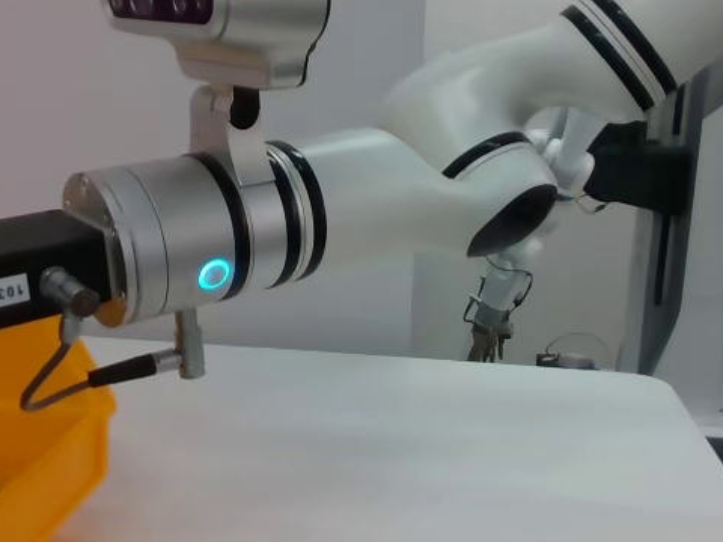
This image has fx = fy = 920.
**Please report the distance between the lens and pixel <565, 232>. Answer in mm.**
2563 millimeters.

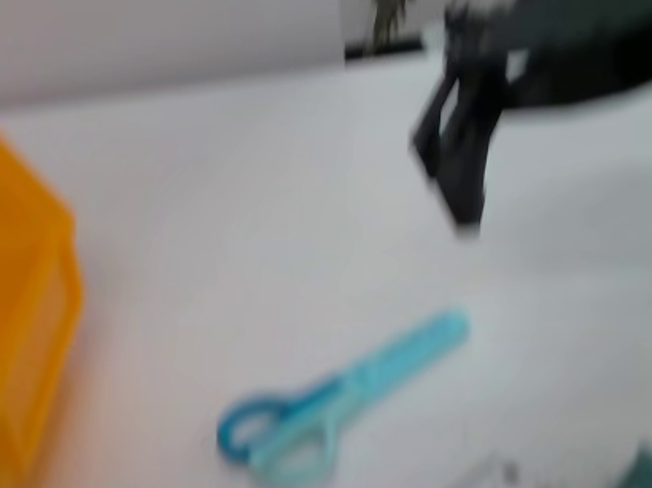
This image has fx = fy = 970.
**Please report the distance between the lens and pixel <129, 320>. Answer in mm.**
459 millimeters.

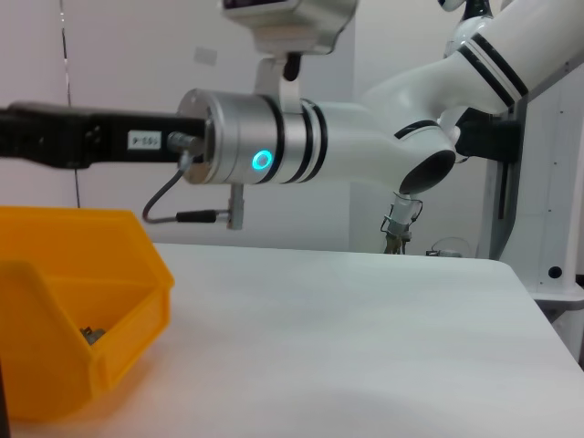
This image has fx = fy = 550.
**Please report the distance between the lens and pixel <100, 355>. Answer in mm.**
347 millimeters.

